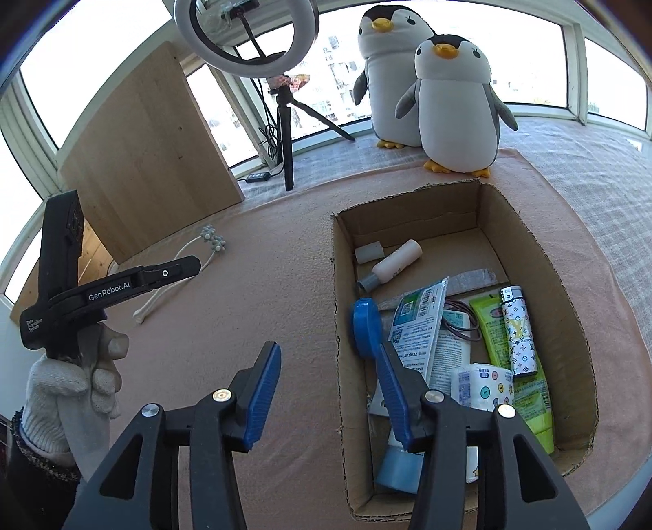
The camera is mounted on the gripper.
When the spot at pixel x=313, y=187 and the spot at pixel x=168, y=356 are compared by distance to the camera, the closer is the spot at pixel x=168, y=356.
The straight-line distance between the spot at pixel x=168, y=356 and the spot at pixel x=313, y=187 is 35.7 centimeters.
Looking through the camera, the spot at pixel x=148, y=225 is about 52.3 centimeters away.
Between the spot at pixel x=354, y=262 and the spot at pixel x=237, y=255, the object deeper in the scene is the spot at pixel x=237, y=255.
